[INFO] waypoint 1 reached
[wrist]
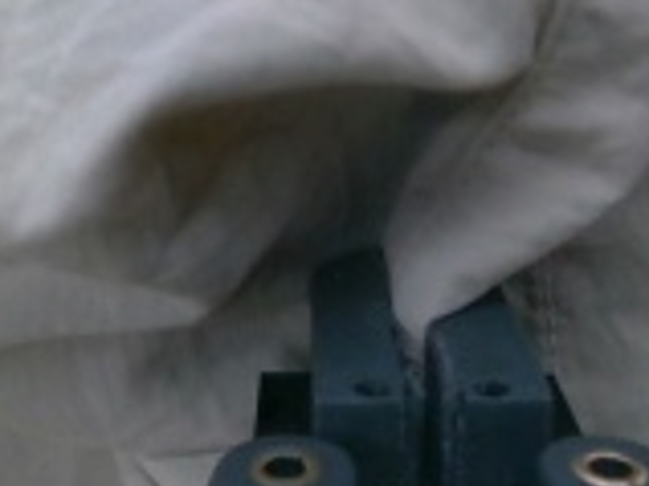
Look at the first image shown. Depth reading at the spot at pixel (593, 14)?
Around 87 mm
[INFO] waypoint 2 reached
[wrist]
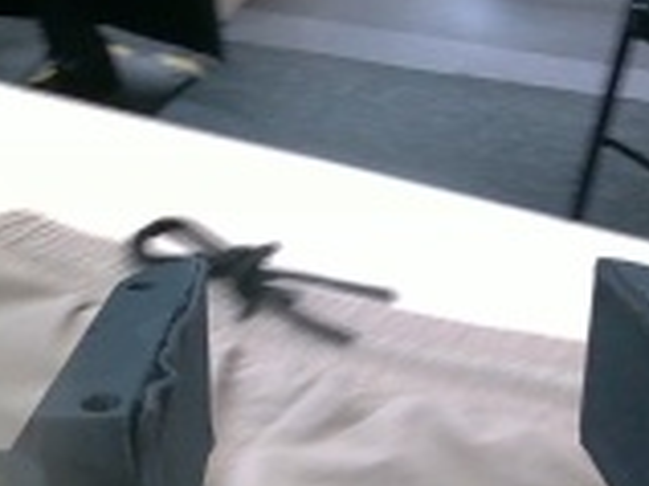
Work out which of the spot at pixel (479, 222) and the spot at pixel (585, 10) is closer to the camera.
The spot at pixel (479, 222)
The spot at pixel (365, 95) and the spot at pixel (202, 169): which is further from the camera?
The spot at pixel (365, 95)
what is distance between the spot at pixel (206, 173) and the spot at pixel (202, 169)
Around 6 mm
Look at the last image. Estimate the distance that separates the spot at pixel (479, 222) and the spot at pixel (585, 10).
Around 1344 mm
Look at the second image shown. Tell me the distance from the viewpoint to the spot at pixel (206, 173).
Around 480 mm
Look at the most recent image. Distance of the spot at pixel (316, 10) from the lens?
Around 1845 mm
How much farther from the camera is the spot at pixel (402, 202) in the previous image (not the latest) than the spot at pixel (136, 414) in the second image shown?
28 mm
